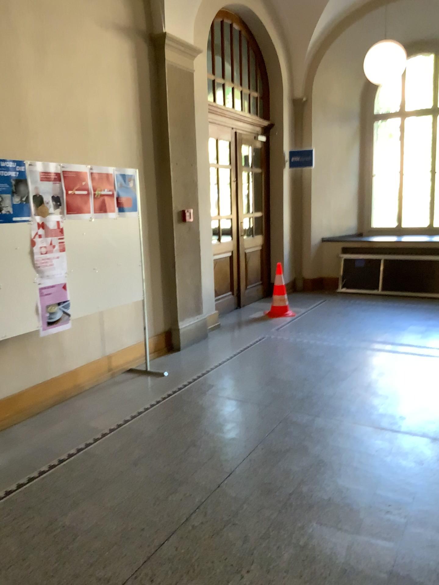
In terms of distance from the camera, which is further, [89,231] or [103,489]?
[89,231]

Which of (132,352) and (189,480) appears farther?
(132,352)

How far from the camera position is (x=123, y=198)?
4359 mm

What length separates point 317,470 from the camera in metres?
2.94

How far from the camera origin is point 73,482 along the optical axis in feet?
9.49

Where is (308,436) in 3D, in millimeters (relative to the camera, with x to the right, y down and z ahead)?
(621, 1037, 3375)

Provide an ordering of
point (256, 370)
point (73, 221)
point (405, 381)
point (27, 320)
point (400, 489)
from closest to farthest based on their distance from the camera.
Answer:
1. point (400, 489)
2. point (27, 320)
3. point (73, 221)
4. point (405, 381)
5. point (256, 370)

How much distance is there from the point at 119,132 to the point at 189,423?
276 cm

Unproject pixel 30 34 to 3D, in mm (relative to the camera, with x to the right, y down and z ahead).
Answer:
(-1417, -1890, 3674)

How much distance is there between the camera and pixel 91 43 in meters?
4.22

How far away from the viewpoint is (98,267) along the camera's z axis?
411cm

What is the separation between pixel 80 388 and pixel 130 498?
1.79m

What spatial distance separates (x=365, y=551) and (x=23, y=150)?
342 centimetres

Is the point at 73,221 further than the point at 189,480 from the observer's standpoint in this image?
Yes

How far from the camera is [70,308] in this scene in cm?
384

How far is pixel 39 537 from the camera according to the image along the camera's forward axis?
241 centimetres

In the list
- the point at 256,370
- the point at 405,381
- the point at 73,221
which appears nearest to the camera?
the point at 73,221

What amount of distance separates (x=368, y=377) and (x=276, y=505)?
85.3 inches

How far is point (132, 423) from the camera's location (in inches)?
145

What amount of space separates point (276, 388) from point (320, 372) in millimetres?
585

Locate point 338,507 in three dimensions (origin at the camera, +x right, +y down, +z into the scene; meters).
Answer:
(0.63, 1.17, 2.58)

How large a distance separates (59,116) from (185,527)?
10.5 ft

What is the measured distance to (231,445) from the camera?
329cm
